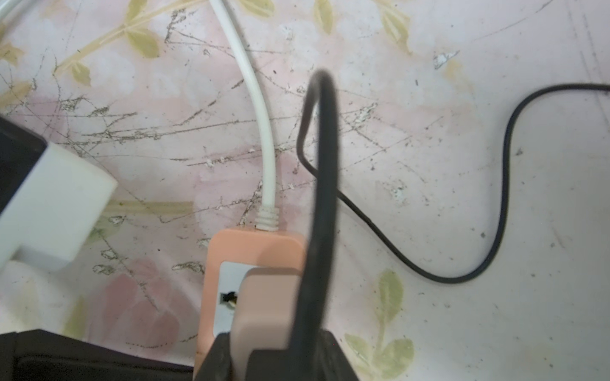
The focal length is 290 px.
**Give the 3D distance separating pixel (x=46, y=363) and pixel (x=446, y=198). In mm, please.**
About 191 mm

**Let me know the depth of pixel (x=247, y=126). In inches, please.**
About 6.7 in

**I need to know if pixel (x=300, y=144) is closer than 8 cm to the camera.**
Nope

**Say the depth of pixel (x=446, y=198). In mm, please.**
About 163 mm

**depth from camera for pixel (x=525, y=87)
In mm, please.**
About 166 mm

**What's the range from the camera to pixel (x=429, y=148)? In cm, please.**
About 16.5 cm

